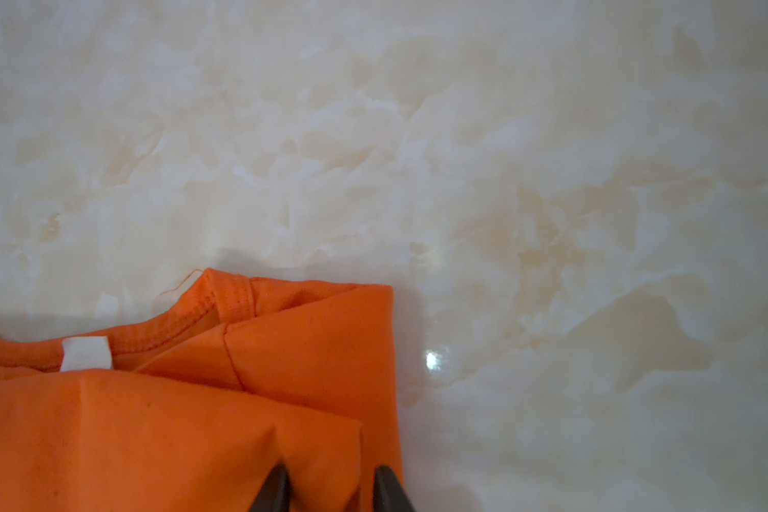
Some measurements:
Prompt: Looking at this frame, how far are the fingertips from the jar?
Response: I can't answer that: there isn't a jar in the photo.

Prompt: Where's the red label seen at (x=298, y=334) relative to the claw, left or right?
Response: I can't find the red label in this picture.

